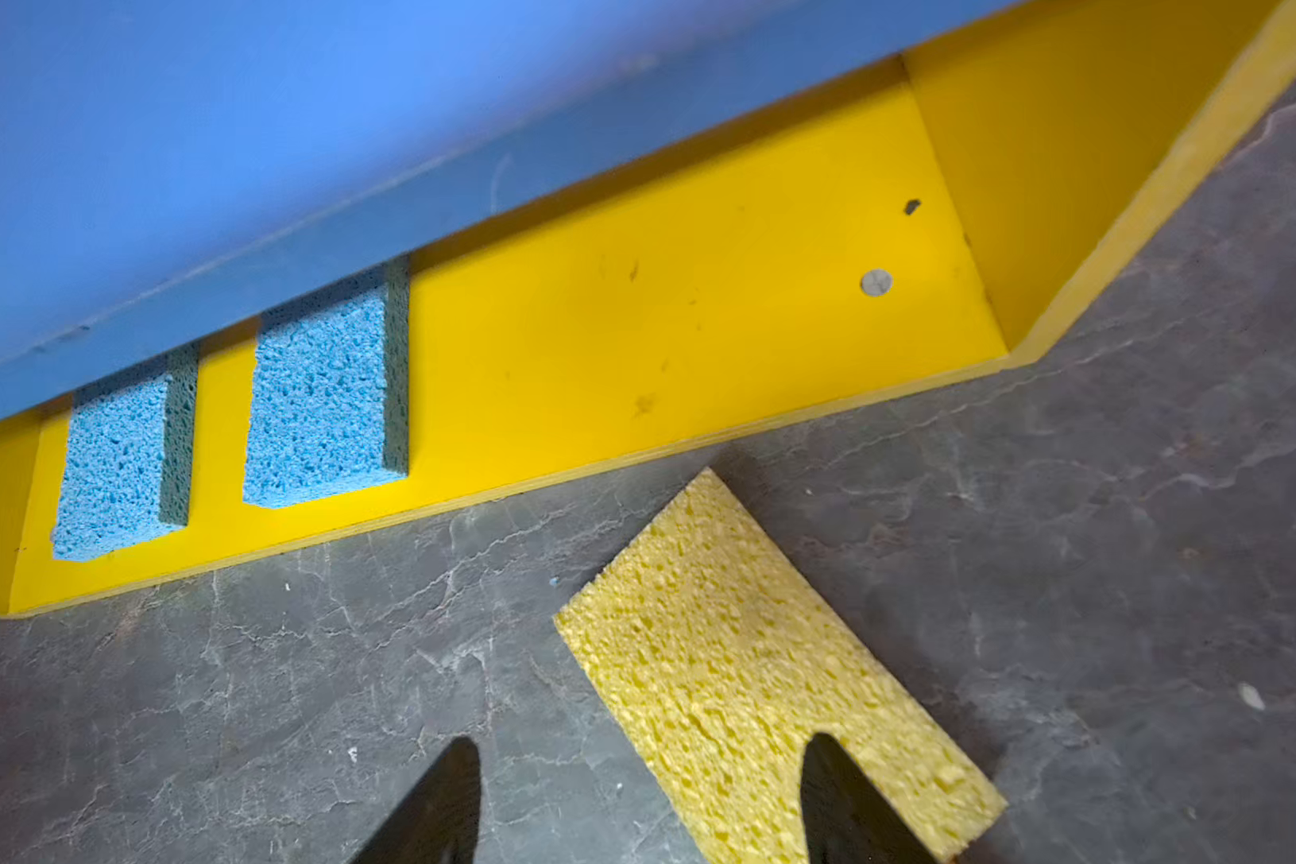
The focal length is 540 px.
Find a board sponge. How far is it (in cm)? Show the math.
Pixel: (719, 657)
Opposite edges: (672, 804), (857, 639)
Span in the image = √((857 - 672)² + (804 - 639)²) = 248 px
Real span ≈ 7.3 cm
Depth = focal length × real span / span in the image = 540 × 7.3 / 248 = 15.9 cm
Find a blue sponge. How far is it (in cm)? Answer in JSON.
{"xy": [327, 442], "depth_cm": 22.5}
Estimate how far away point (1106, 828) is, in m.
0.143
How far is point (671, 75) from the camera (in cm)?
6.7
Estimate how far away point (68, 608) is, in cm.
29.3
